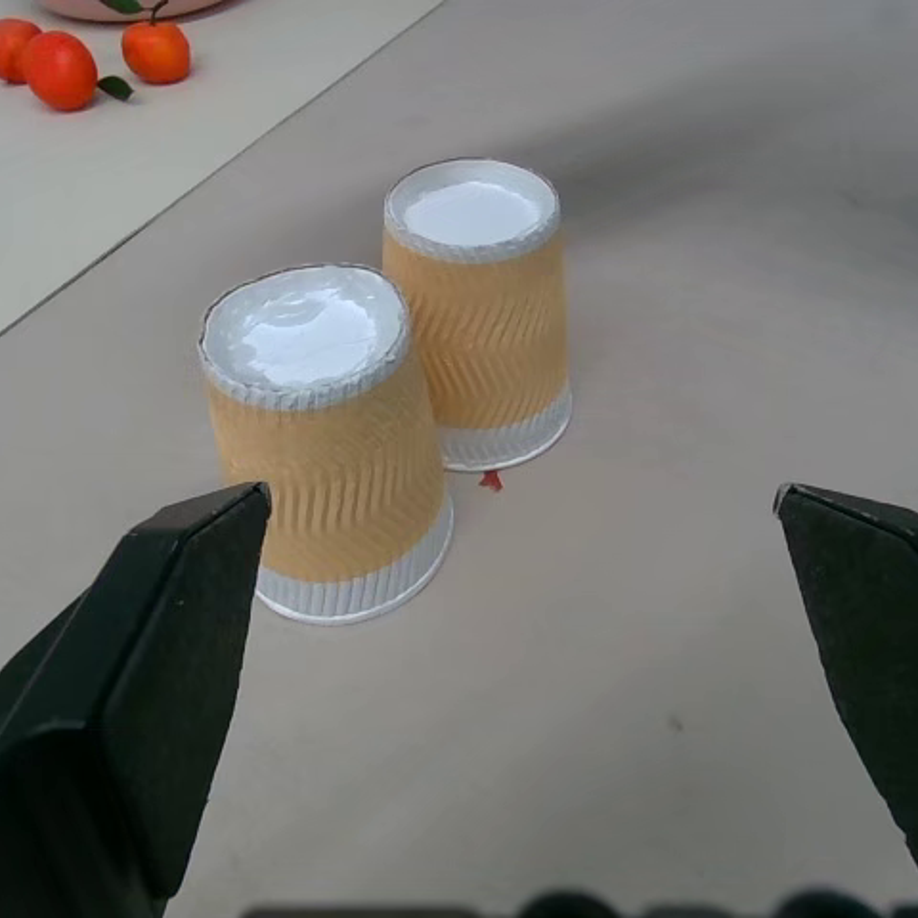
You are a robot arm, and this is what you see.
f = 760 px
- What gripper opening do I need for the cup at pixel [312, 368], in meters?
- Roughly 0.058 meters
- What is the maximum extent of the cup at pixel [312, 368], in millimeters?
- Roughly 105 millimeters
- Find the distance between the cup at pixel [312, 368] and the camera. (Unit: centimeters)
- Roughly 19.0 centimeters
